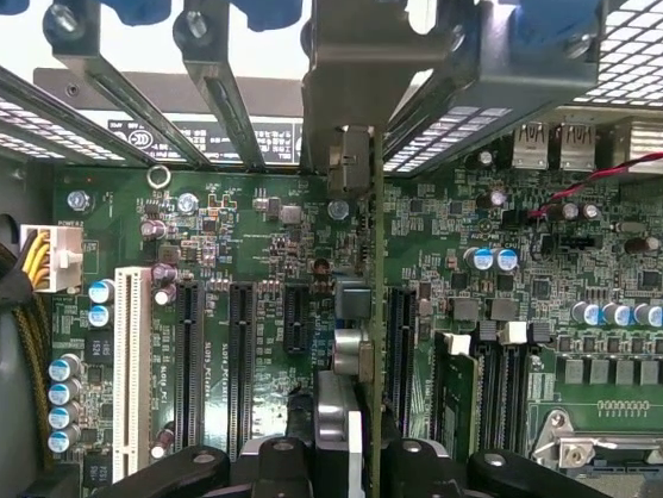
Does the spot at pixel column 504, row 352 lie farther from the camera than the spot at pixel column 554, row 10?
Yes
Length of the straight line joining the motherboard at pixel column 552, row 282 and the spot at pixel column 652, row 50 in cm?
10.0
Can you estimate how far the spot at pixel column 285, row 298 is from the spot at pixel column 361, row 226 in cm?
4.1
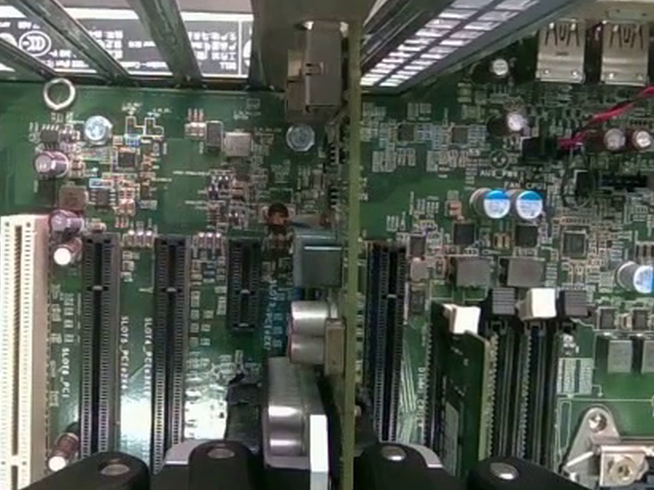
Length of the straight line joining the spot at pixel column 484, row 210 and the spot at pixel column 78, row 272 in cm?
11.7
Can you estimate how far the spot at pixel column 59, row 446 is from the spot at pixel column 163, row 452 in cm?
2.9
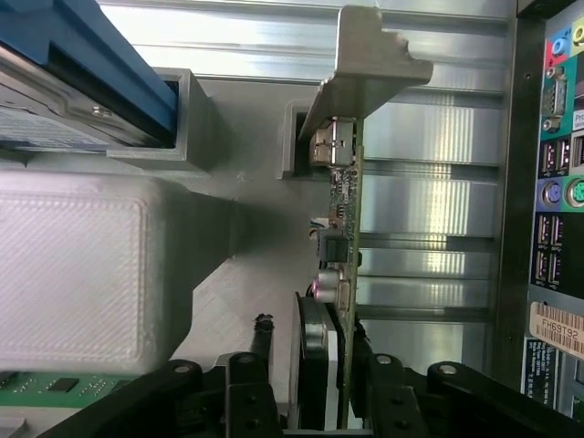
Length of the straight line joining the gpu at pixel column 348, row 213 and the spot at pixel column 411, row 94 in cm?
11.2
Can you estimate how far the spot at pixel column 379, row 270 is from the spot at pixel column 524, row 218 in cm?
7.7
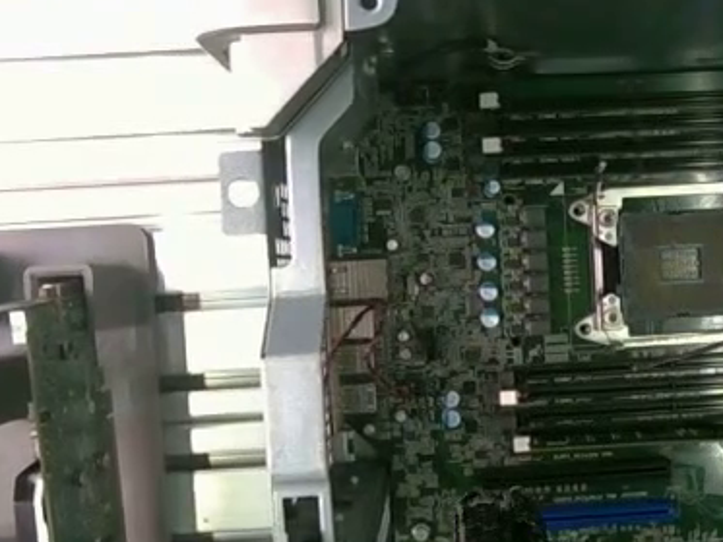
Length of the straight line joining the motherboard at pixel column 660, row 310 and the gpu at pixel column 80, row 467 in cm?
26.6
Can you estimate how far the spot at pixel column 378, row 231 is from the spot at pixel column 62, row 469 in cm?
16.6
